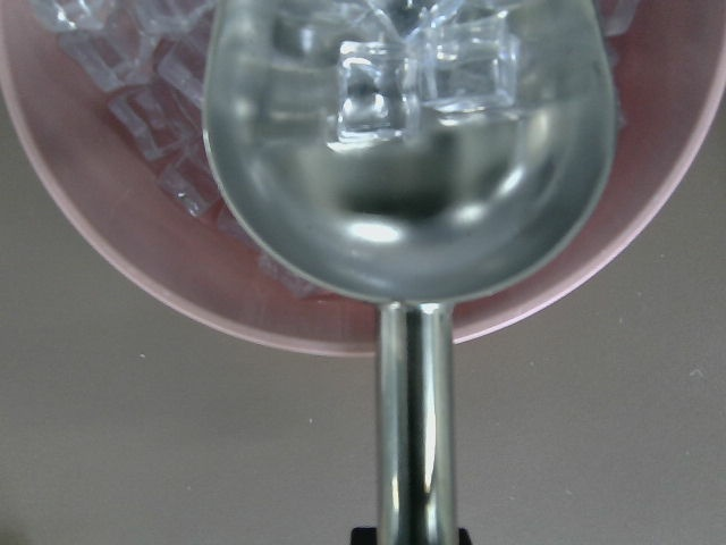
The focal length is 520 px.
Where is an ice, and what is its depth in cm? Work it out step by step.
Location: (377, 73)
Endpoints: (378, 43), (378, 140)
Size in the image = 140 - 43 = 97 px
True size ≈ 2.7 cm
Distance from the camera = focal length · true size / size in the image = 520 · 2.7 / 97 = 14.5 cm
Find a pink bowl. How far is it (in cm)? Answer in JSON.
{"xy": [193, 267], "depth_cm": 16.8}
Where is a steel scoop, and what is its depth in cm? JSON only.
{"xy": [424, 212], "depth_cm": 13.9}
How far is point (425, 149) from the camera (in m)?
0.14
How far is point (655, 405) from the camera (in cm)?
23.1
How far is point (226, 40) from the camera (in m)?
0.14
